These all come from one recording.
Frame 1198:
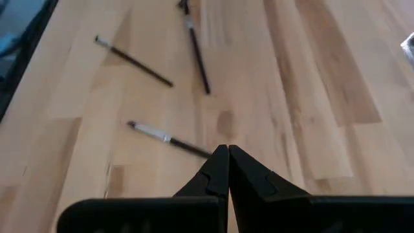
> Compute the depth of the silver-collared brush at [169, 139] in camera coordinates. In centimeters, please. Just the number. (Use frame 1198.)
20.7
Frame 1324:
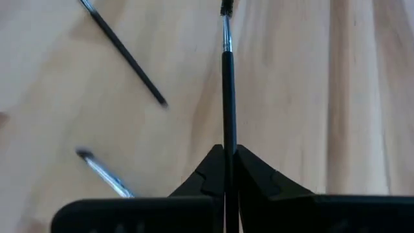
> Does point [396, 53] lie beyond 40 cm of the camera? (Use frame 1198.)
no
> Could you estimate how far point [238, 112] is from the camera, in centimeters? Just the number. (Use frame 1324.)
15.5
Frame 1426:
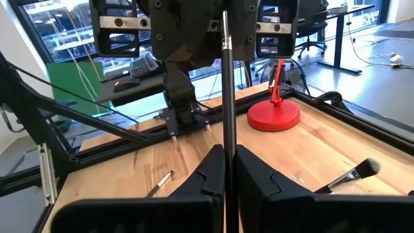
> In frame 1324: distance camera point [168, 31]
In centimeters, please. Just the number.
17.5
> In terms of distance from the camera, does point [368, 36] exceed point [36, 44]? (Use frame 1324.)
yes
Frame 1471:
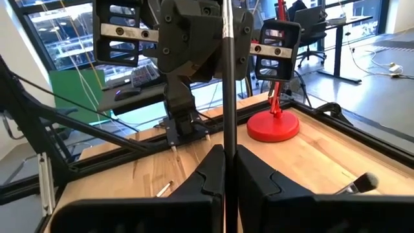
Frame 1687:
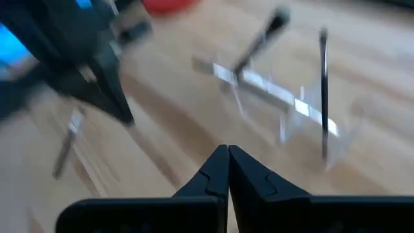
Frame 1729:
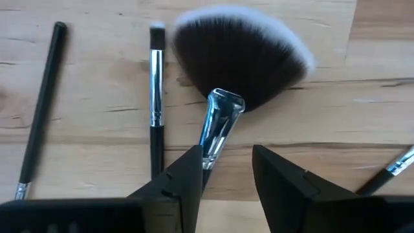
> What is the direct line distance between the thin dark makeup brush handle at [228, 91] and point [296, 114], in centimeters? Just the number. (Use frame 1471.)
61.7
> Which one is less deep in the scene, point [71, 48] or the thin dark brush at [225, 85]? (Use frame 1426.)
thin dark brush at [225, 85]
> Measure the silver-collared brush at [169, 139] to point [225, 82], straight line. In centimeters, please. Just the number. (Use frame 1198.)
8.9
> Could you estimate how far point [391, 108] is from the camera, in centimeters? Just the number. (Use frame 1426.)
192.0
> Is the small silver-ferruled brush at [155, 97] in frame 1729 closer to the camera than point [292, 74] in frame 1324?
yes
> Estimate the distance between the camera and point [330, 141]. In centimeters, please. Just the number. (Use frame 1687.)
25.3
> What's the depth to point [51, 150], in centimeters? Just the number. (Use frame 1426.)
53.1
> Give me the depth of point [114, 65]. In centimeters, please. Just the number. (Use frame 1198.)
25.8
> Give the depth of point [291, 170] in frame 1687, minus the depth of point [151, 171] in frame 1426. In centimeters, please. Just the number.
-26.2
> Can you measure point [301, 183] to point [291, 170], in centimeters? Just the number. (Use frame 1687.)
1.8
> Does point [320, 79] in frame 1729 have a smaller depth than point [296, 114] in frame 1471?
yes
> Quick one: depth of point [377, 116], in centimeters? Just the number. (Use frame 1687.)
25.1
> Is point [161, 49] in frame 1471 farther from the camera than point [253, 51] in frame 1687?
no
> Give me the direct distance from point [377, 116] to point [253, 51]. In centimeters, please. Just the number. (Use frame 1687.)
17.0
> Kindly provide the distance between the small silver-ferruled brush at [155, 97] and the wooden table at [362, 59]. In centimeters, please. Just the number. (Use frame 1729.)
11.0
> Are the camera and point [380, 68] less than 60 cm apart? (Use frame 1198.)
yes
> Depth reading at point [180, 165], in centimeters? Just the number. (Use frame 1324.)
13.8
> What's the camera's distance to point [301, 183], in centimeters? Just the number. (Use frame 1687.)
24.2
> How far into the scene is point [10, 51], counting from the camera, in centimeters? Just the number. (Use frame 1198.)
27.4
